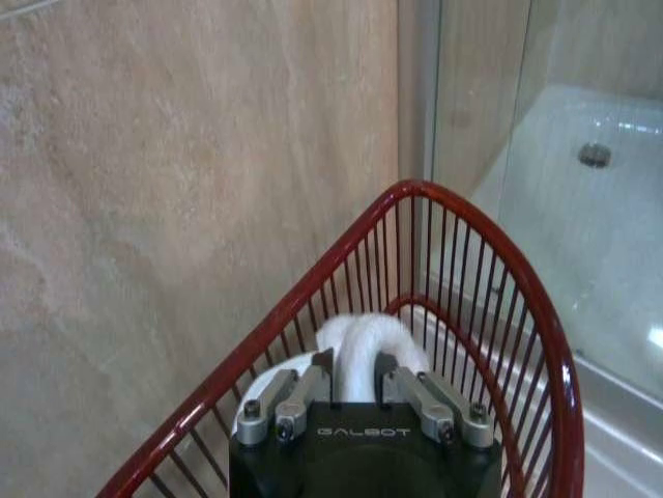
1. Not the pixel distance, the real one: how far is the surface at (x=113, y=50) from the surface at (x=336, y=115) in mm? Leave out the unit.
206
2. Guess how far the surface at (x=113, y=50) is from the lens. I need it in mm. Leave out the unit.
198
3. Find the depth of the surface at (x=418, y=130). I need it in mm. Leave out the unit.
438
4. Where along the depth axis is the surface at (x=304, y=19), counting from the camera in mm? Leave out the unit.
290
